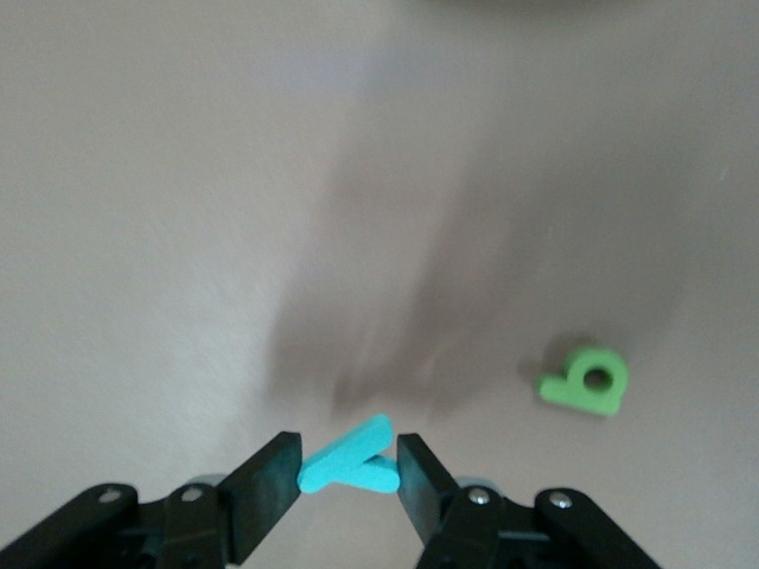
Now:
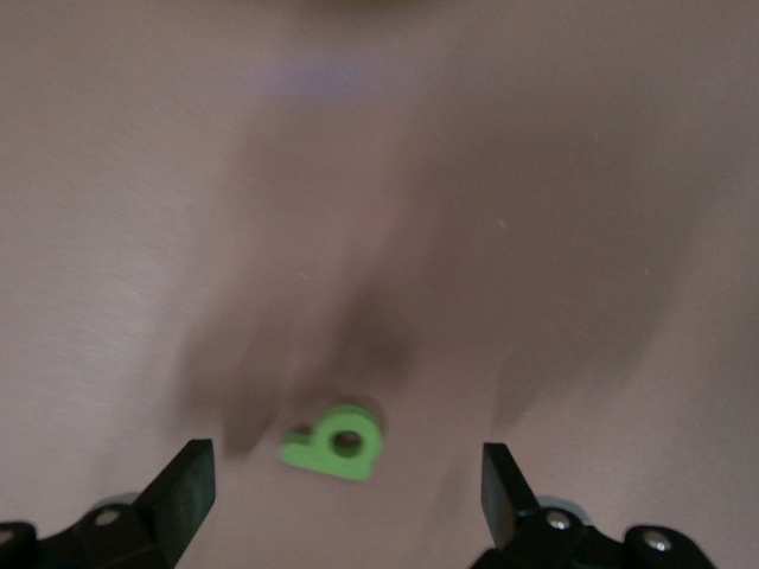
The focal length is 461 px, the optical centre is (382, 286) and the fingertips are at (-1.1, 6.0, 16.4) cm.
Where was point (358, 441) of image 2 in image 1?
[605, 377]
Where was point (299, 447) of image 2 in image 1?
[556, 384]
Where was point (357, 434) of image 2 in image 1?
[603, 370]
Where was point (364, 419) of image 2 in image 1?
[610, 355]
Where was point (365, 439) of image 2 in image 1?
[613, 374]
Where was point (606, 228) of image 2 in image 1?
out of view
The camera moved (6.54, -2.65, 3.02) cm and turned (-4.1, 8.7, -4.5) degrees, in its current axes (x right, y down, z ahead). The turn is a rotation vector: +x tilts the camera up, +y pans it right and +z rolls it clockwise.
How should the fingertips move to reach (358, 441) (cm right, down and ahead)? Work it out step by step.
Same point in image 1: (605, 377)
Lens distortion: small
Without the rotation = (605, 377) rotated by (4.1, -8.7, 4.5) degrees = (516, 352)
Parallax in x = 516 - 358 = 158 px
Pixels from centre = 516 - 382 = 134 px
Depth = (focal length · move right - pixels from centre · move ahead) / parallax = (461 · 6.54 - 134 · 3.02) / 158 = (3014.94 - 404.68) / 158 = 2610.26 / 158 = 16.5 cm
Right of the camera = (x - centre x) · depth / focal length = (358 - 382) · 16.5 / 461 = -0.9 cm
Down from the camera = (y - centre y) · depth / focal length = (441 - 286) · 16.5 / 461 = 5.5 cm
Offset = (right, down, depth) - fingertips = (-0.9, 5.5, 16.5) - (-1.1, 6.0, 16.4) = (0.2, -0.5, 0.1) cm
Between the fingers? yes
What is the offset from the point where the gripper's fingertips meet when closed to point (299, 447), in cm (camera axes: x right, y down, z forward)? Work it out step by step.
Same point in image 1: (556, 384)
Lens distortion: small
Without the rotation = (556, 384) rotated by (4.1, -8.7, 4.5) degrees = (472, 356)
Parallax in x = 472 - 299 = 173 px
Pixels from centre = 472 - 382 = 90 px
Depth = (focal length · move right - pixels from centre · move ahead) / parallax = (461 · 6.54 - 90 · 3.02) / 173 = (3014.94 - 271.8) / 173 = 2743.14 / 173 = 15.9 cm
Right of the camera = (x - centre x) · depth / focal length = (299 - 382) · 15.9 / 461 = -2.9 cm
Down from the camera = (y - centre y) · depth / focal length = (447 - 286) · 15.9 / 461 = 5.6 cm
Offset = (right, down, depth) - fingertips = (-2.9, 5.6, 15.9) - (-1.1, 6.0, 16.4) = (-1.8, -0.4, -0.5) cm
Between the fingers? yes
